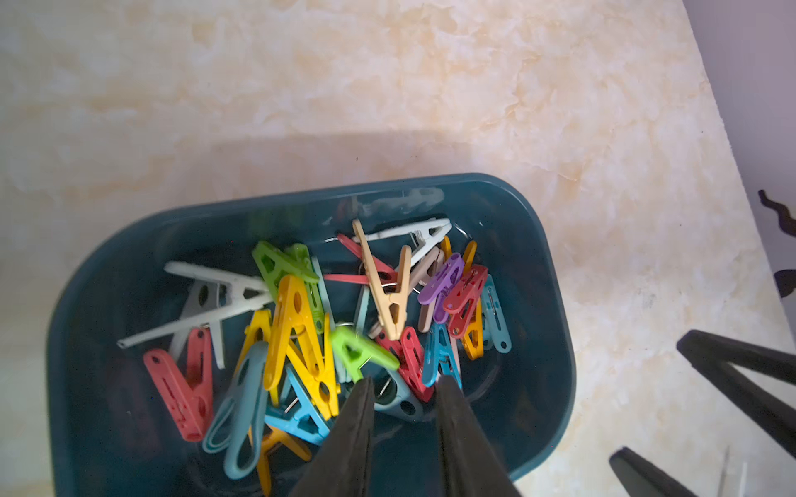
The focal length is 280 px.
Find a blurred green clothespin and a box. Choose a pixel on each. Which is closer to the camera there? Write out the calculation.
Blurred green clothespin: at (360, 352), depth: about 17.6 cm
Box: at (530, 300), depth: about 20.6 cm
Comparison: 17.6 < 20.6
Answer: blurred green clothespin
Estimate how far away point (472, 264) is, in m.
0.22
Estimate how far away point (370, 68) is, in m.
0.23
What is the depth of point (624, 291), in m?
0.29
